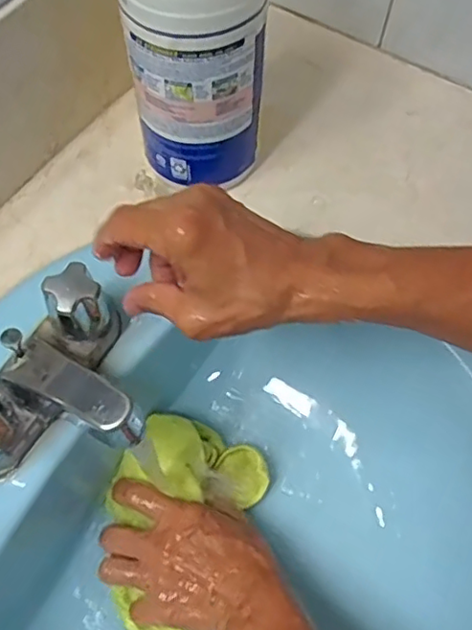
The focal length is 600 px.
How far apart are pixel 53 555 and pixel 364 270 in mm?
357

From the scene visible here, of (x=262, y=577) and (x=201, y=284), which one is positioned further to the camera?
(x=262, y=577)

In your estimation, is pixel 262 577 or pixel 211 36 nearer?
pixel 211 36

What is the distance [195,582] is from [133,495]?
0.08 m

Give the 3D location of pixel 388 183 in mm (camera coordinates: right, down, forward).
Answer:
(142, -123, 555)

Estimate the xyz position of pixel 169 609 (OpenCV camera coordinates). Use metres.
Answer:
(-0.048, 0.212, 0.447)

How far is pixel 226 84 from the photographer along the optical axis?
433 mm

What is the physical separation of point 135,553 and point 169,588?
0.04m

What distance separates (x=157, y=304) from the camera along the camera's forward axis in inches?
14.24

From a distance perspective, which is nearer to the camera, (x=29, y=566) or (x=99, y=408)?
(x=99, y=408)

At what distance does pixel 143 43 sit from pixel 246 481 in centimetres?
36.1

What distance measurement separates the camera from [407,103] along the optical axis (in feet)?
1.98

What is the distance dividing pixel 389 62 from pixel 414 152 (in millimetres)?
132

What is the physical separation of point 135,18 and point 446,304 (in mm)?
274

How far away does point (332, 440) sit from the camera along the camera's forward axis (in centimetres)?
53.6

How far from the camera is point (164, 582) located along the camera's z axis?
0.45 meters

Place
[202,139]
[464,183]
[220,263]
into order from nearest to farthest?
[220,263] < [202,139] < [464,183]

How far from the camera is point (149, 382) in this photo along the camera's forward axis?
1.844ft

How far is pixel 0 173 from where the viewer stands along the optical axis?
0.52 meters

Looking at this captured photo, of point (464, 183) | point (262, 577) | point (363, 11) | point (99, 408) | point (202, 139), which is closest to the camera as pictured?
point (99, 408)

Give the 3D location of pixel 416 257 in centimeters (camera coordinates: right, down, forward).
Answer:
(10.0, -3.2, 33.1)

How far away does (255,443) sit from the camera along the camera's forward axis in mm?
553

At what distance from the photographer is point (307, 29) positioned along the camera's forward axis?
2.131 feet
